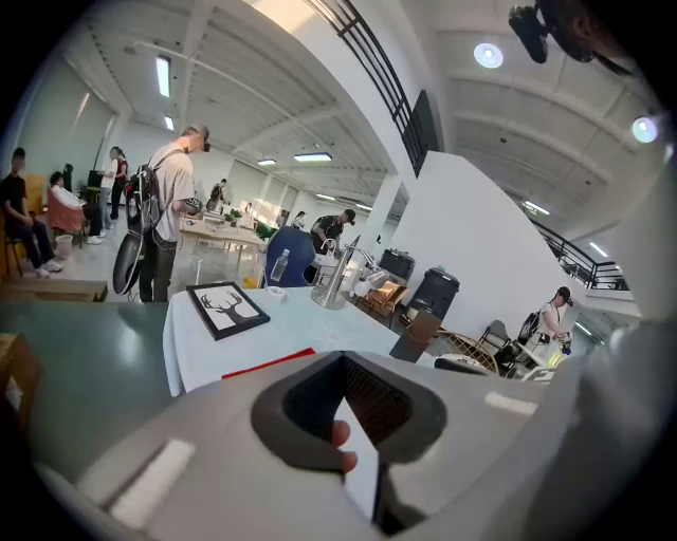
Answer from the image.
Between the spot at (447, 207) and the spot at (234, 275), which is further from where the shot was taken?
spot at (447, 207)
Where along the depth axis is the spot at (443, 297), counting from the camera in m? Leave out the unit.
2.15
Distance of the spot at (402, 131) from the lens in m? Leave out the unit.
2.19
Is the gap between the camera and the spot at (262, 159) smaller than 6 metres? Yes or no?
yes
